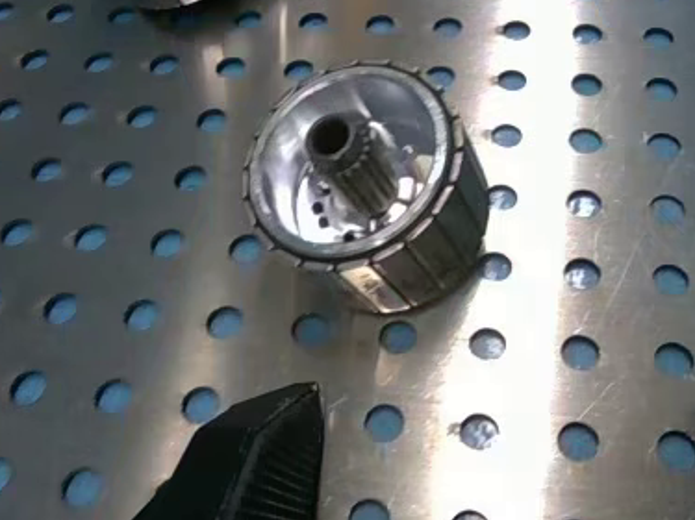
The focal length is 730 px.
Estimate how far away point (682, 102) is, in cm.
13.5
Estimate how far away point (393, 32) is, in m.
0.150
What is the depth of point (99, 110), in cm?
14.7
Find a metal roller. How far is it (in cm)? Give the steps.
Pixel: (366, 187)
Endpoints: (271, 115), (479, 246)
Span in the image = √((479 − 271)² + (246 − 115)²) = 246 px
Actual span ≈ 3.9 cm
Distance = focal length × actual span ÷ span in the image = 730 × 3.9 ÷ 246 = 11.6 cm
